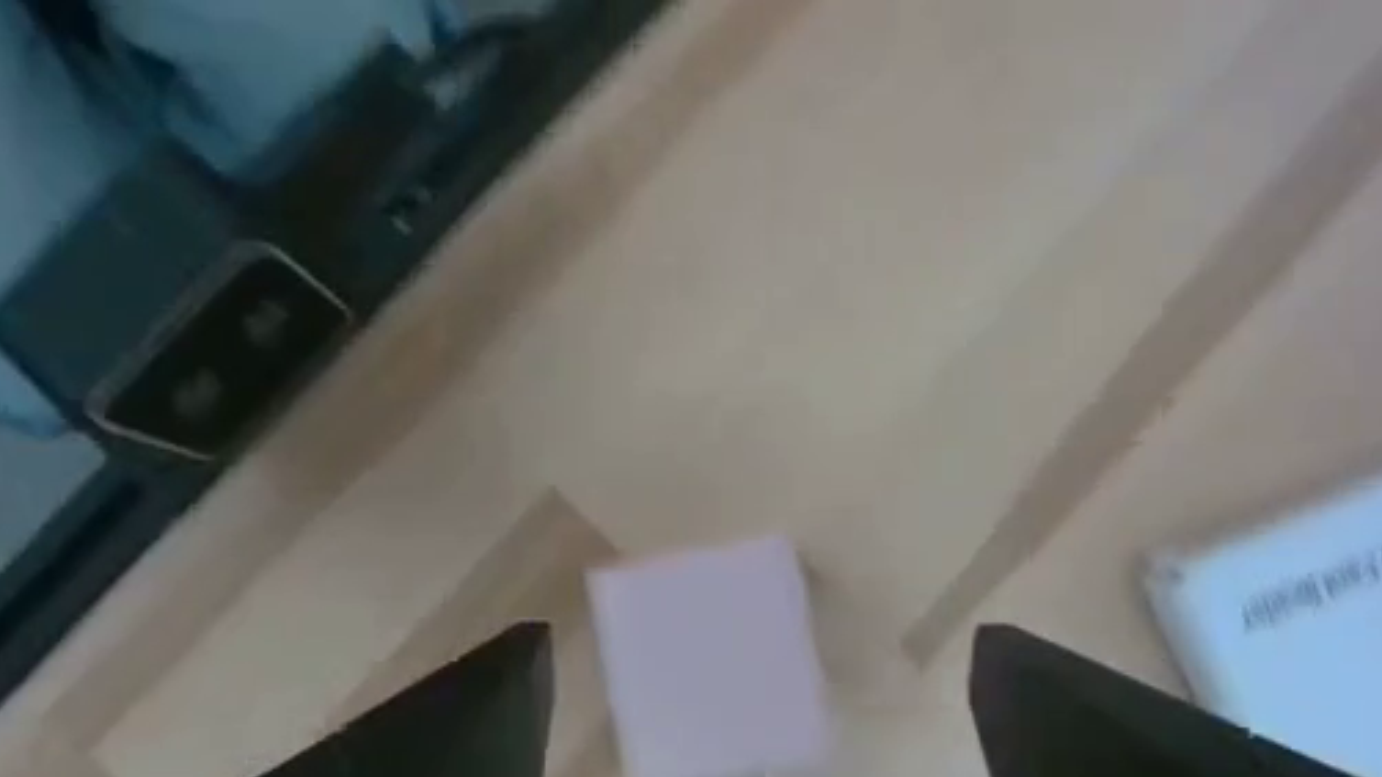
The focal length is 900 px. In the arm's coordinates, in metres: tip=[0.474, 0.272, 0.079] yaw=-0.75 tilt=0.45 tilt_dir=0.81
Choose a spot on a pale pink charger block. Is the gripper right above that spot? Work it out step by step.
Pale pink charger block: pixel (706, 615)
Spot straight below the gripper: (735, 629)
Gap right in the picture ~ -0.006 m
Gap up in the picture ~ 0.002 m
Picture right, in the arm's axes = (cos(yaw), sin(yaw)) = (cos(-0.75), sin(-0.75)) = (0.732, -0.682)
Picture up, in the arm's axes = (-sin(yaw), cos(yaw)) = (0.682, 0.732)
Move = gap right * picture right + gap up * picture up = -0.006 * (0.732, -0.682) + 0.002 * (0.682, 0.732) = (-0.003, 0.006) m
Goal = tip + move = (0.474, 0.272) + (-0.003, 0.006) = (0.471, 0.278) m
Distance to move = sqrt((-0.003)**2 + 0.006**2) = 0.007 m
Lined up (within 0.02 m)? 0.007 < 0.02, so yes
